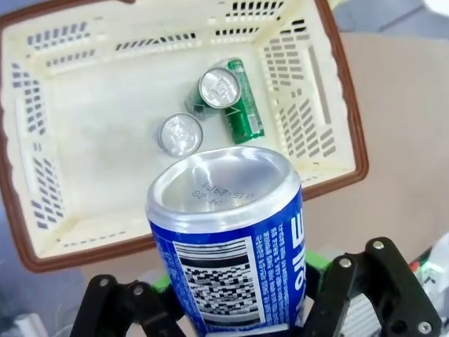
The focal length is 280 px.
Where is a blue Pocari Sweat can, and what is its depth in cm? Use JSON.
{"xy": [231, 254], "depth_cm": 8.6}
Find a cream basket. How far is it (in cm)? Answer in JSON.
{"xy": [16, 141], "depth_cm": 23.1}
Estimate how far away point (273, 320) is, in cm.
9.9
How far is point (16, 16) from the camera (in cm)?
19.7
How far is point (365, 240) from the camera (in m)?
0.56
